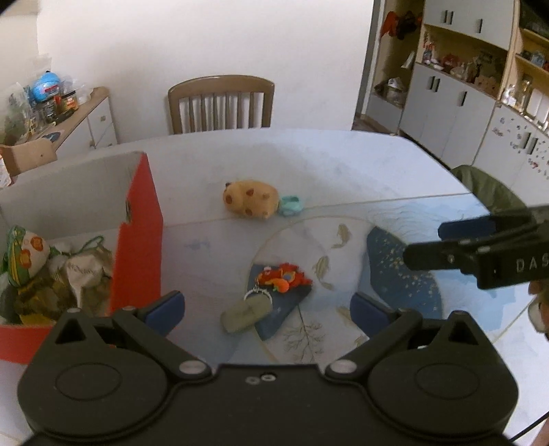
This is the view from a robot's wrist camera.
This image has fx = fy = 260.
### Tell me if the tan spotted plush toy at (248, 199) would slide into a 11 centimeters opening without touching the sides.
yes

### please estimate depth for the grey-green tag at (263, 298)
about 10 inches

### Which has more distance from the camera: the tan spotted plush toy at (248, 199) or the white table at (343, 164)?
the white table

